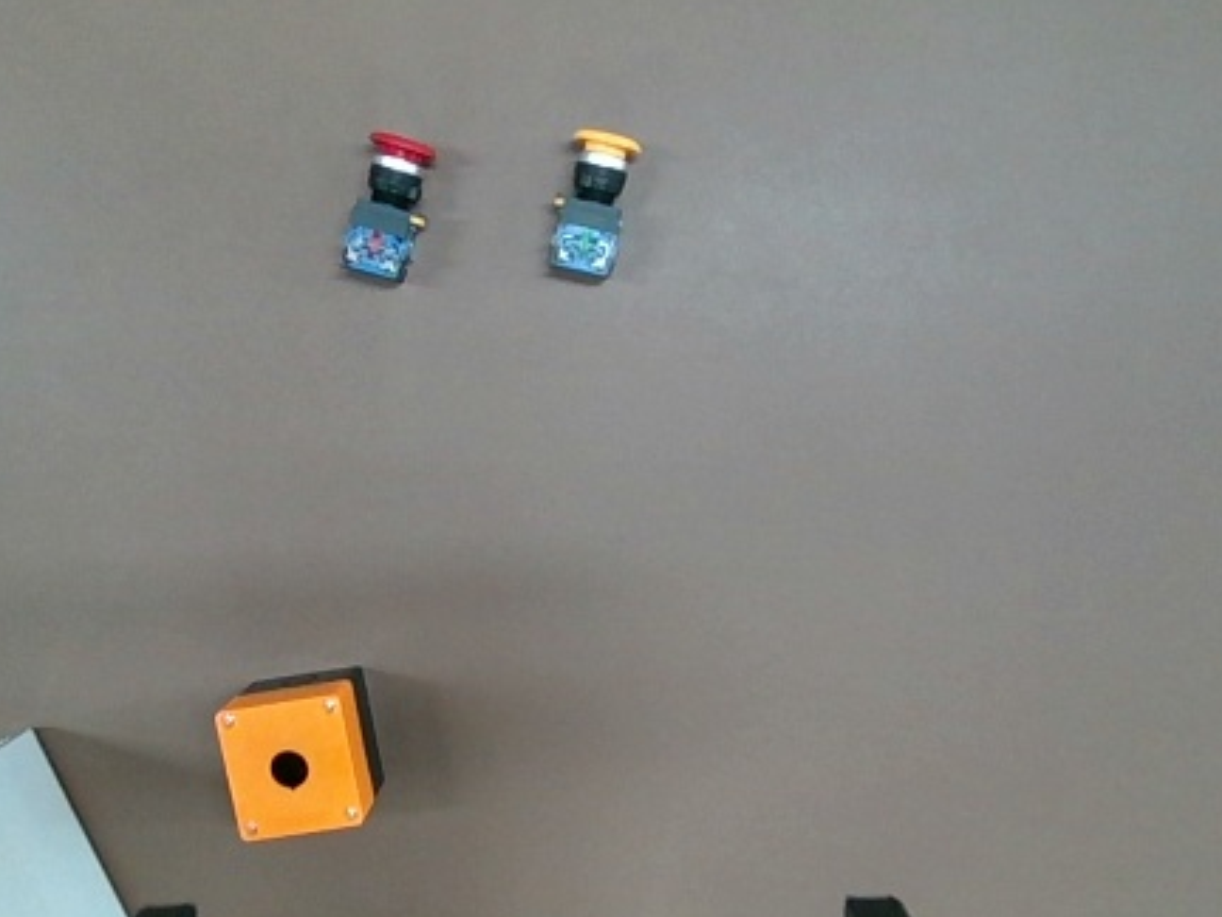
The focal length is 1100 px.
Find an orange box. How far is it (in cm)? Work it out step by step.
Pixel: (295, 737)
Edges: (286, 676), (312, 830)
Size in the image = sqrt((312 - 286)**2 + (830 - 676)**2) = 156 px
Real size ~ 8.9 cm
Distance = focal length * real size / size in the image = 1100 * 8.9 / 156 = 62.8 cm
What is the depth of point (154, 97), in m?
0.625
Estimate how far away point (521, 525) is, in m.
0.658
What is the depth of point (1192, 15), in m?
0.614
